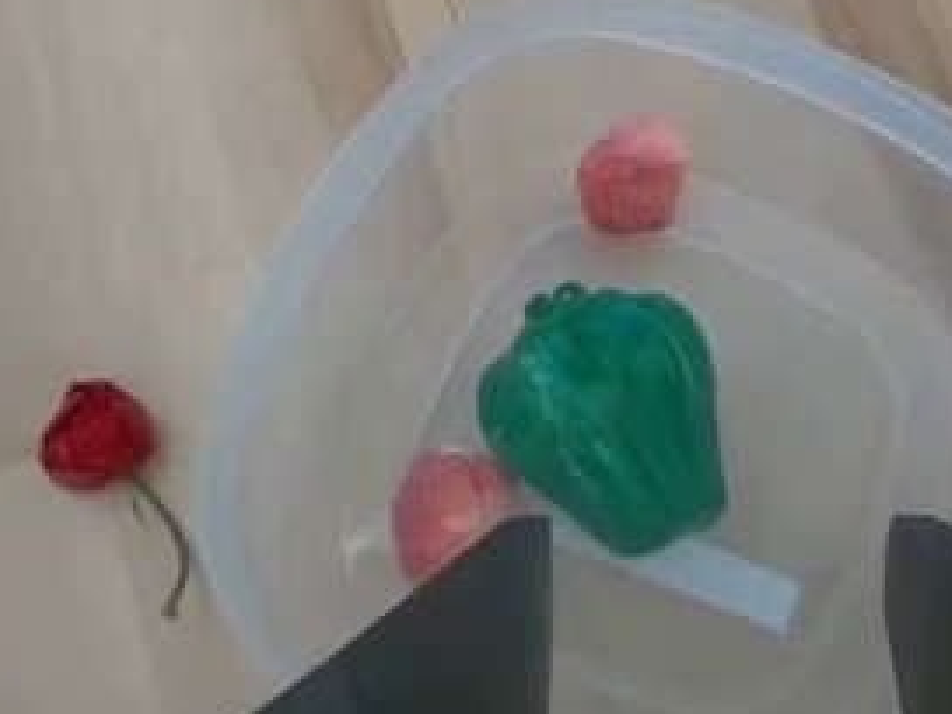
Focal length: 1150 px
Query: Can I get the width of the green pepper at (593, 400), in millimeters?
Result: Probably around 47 mm.
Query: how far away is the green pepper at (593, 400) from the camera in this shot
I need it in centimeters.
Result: It's 22.1 cm away.
